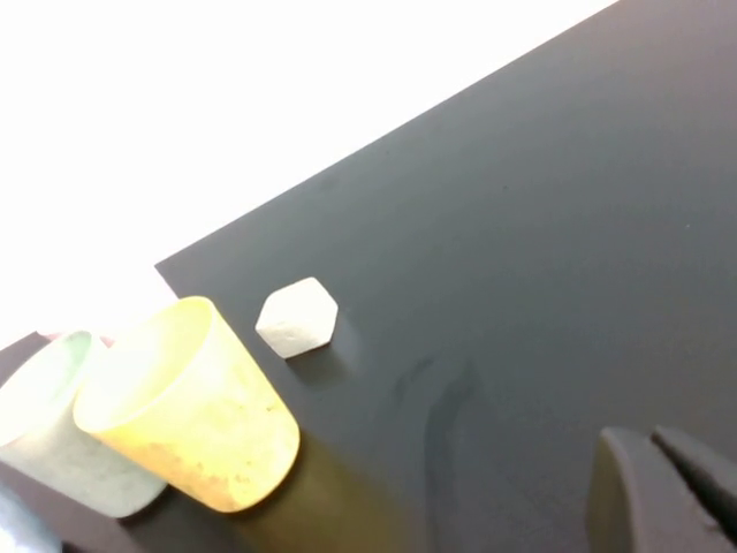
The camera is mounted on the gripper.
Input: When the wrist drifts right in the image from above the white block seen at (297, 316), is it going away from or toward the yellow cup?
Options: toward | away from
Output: away from
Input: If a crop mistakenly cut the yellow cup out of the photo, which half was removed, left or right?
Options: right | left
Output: left
